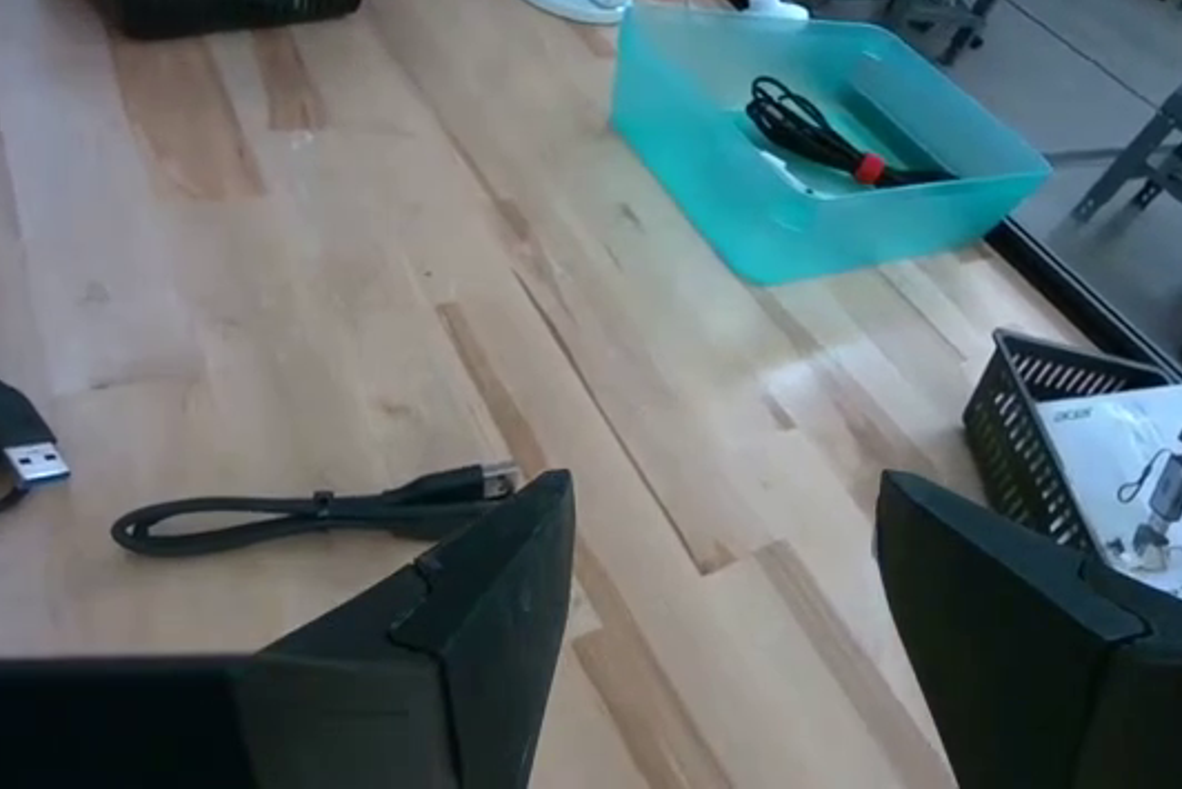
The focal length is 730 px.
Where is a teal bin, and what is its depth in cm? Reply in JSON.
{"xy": [787, 234], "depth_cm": 36.8}
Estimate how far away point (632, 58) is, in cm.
42.2
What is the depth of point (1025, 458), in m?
0.32
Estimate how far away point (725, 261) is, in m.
0.41
